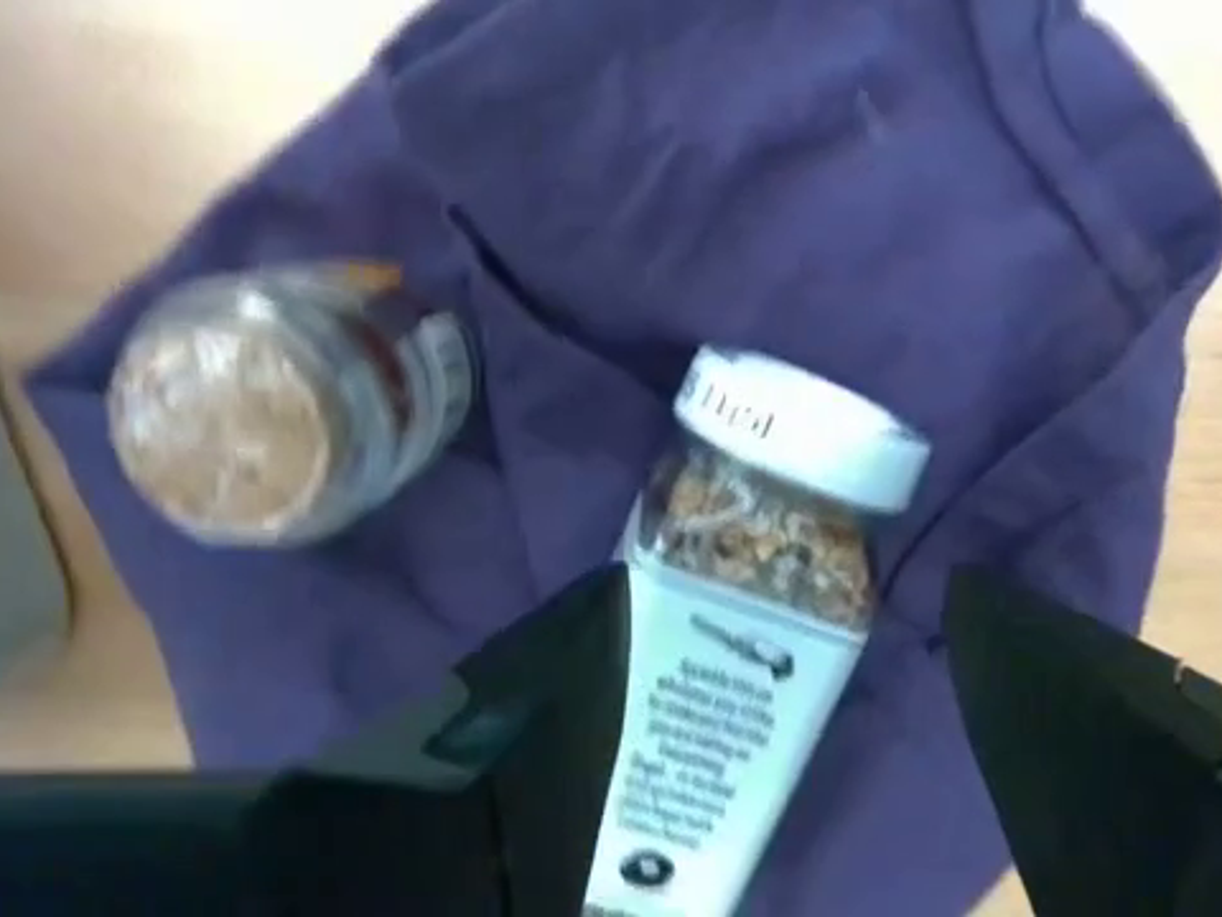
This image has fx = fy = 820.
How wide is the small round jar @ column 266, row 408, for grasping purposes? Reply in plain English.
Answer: Something like 5.5 cm.
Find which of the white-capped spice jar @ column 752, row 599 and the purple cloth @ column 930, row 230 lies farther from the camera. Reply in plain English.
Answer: Farther: the purple cloth
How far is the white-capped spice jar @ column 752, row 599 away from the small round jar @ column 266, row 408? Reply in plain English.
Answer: Straight line: 7.6 cm.
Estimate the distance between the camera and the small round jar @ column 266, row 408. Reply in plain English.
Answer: The depth is 11.2 cm.
